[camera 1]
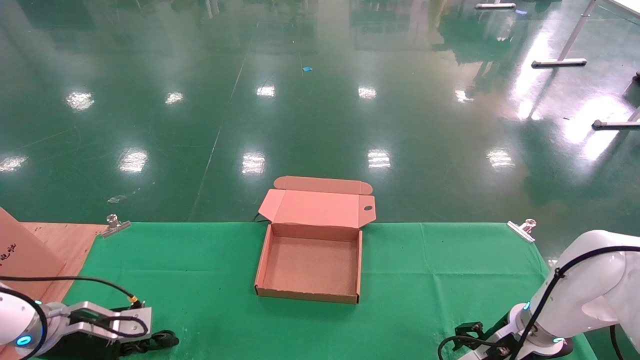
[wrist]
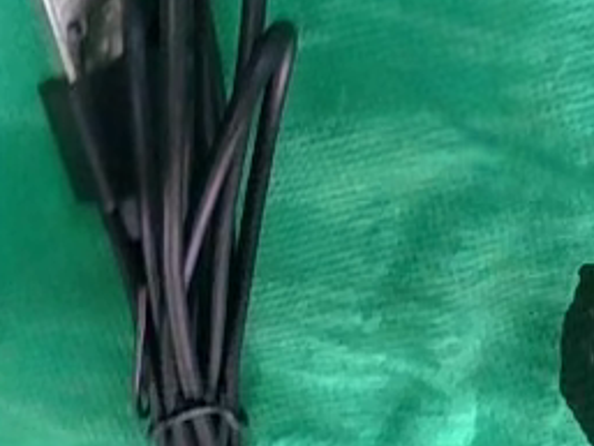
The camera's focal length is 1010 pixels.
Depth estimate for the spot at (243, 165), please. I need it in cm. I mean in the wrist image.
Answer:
roughly 14.3 centimetres
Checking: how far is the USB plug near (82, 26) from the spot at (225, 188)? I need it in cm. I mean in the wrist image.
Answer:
roughly 2.9 centimetres
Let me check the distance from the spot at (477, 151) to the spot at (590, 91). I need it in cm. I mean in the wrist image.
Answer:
roughly 1.8 centimetres
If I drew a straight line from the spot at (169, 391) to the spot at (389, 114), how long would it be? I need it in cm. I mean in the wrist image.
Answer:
roughly 5.2 centimetres
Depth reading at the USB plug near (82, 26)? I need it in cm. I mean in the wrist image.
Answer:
roughly 13.2 centimetres
